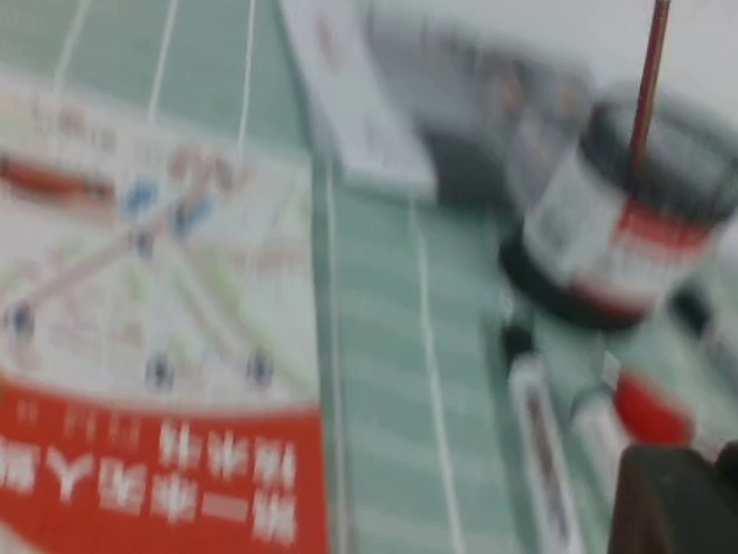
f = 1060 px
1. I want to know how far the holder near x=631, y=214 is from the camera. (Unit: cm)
I'd say 51.2 cm.
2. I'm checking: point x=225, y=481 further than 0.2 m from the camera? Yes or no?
Yes
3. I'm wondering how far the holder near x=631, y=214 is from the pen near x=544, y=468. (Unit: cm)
About 13.5 cm, straight-line.
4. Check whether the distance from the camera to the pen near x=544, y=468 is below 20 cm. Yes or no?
No
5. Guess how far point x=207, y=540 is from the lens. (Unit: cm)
I'd estimate 34.5 cm.
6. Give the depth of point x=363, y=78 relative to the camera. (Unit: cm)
Approximately 66.8 cm.
